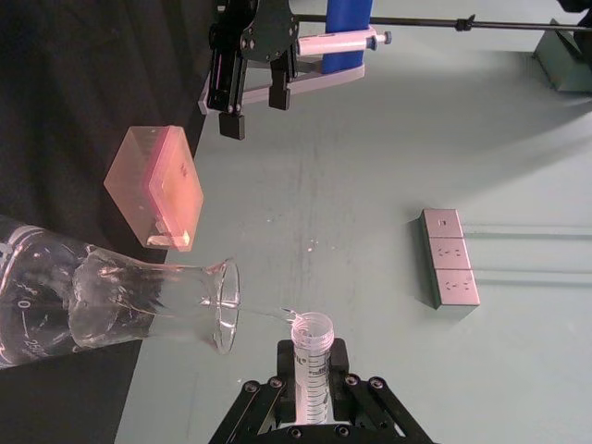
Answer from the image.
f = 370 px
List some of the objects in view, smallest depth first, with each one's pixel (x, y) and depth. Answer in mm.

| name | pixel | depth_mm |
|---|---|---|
| clear glass flask | [60, 295] | 152 |
| pink translucent plastic box | [153, 179] | 326 |
| blue cylinder | [341, 15] | 520 |
| pink power strip | [454, 280] | 798 |

